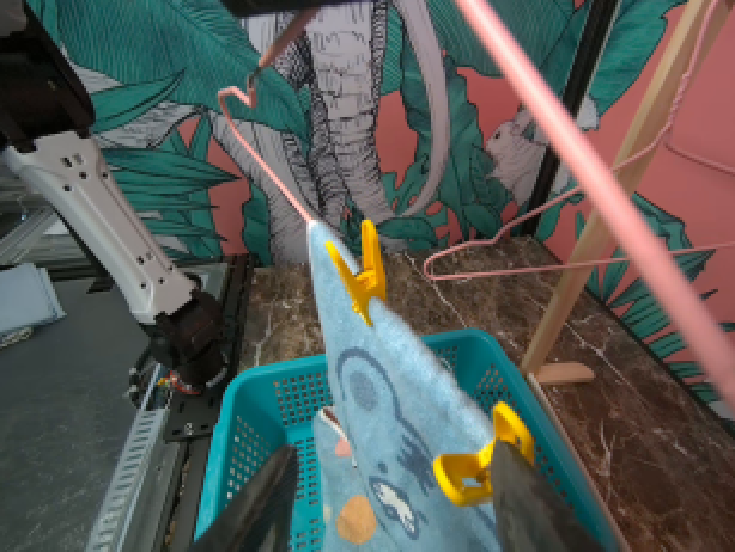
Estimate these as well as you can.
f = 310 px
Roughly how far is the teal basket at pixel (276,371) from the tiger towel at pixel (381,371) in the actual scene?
254 millimeters
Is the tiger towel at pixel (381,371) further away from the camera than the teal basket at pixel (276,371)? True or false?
False
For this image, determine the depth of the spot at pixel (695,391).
463 millimeters
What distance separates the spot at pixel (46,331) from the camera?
585 millimeters
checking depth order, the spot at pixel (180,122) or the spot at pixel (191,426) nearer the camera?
The spot at pixel (191,426)
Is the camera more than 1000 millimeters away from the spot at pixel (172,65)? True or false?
False
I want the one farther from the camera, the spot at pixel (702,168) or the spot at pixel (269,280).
The spot at pixel (269,280)
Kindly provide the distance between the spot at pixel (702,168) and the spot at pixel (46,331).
1115 millimeters
